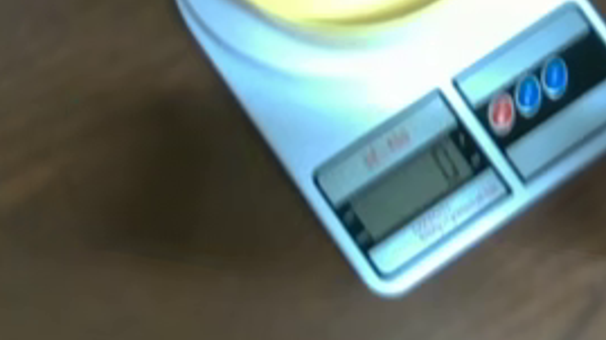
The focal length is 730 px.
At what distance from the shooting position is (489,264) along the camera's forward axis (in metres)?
0.312

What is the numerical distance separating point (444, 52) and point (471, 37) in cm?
1.4

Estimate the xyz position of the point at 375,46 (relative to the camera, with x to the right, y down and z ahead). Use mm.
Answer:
(31, -52, 311)

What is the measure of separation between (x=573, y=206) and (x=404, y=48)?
0.333 feet

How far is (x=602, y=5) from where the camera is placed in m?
0.340

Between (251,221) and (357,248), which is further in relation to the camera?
(251,221)

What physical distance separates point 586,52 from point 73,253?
24.5 cm

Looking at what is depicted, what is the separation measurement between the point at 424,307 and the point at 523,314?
4.3cm

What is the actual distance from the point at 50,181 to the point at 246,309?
11.0cm

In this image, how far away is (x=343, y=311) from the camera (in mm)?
314

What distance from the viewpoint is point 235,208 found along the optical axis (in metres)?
0.334

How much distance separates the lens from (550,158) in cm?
30.7

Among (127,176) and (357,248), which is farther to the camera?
(127,176)

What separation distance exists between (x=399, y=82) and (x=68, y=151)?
15.7 centimetres

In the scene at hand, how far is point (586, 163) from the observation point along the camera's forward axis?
0.318 meters

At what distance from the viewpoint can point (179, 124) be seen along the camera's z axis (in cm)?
34.9

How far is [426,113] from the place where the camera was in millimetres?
313

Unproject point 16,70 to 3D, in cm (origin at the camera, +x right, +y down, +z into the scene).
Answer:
(-13.6, -4.7, 36.8)

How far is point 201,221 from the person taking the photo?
334 mm

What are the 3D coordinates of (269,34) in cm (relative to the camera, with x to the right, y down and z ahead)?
(-1.3, -5.7, 31.7)
